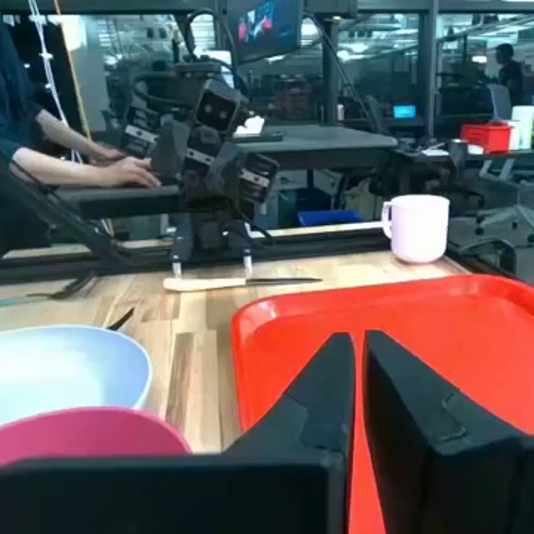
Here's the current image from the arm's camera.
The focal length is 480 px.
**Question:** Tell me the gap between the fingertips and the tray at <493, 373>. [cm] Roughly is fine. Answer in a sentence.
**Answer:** The gap from the gripper tips to the tray at <493, 373> is around 37 centimetres.

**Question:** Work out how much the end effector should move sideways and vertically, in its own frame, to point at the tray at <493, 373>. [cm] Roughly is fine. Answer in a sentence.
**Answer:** The in-plane displacement from the gripper axis to the tray at <493, 373> amounts to 16 centimetres right and 19 centimetres down.

